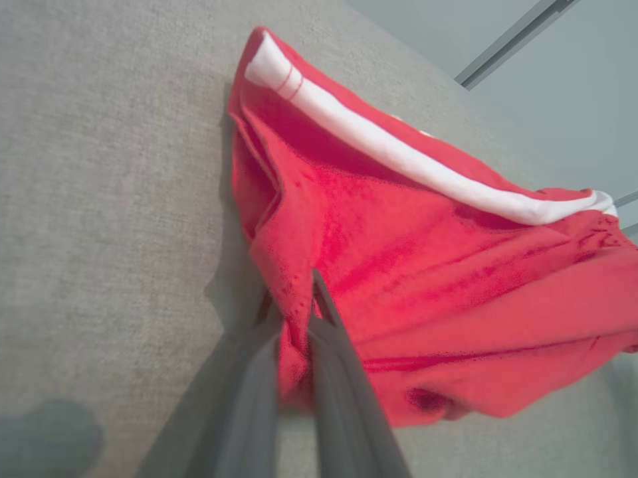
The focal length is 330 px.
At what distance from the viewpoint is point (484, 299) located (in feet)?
0.523

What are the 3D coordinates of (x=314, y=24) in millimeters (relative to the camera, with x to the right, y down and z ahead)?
(-3, -137, 206)

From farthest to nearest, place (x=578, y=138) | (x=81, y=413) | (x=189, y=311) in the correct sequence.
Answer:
(x=578, y=138), (x=189, y=311), (x=81, y=413)

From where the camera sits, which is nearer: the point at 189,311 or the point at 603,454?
the point at 189,311

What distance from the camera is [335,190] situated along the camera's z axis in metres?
0.128

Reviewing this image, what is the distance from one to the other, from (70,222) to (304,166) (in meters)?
0.077

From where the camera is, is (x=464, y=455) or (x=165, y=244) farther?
(x=464, y=455)

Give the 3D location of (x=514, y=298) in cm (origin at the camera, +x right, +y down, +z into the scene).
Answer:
(8.4, 2.6, 14.7)

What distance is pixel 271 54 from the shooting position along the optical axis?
0.331 feet

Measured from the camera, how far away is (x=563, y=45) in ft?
2.208

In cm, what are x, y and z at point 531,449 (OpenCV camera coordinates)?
(10.5, 10.5, 16.8)

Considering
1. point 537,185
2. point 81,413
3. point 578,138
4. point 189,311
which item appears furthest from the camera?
point 578,138

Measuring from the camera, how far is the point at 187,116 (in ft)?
0.383

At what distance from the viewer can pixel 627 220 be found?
1190 millimetres

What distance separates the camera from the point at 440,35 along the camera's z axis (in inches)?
25.20

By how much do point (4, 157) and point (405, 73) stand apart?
0.257m

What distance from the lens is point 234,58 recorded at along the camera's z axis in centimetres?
14.5

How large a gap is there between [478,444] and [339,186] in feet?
0.413

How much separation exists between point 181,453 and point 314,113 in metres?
0.108

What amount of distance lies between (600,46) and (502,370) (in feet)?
2.841

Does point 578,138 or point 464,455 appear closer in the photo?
point 464,455

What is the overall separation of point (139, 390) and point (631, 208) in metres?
1.608

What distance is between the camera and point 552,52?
686 mm
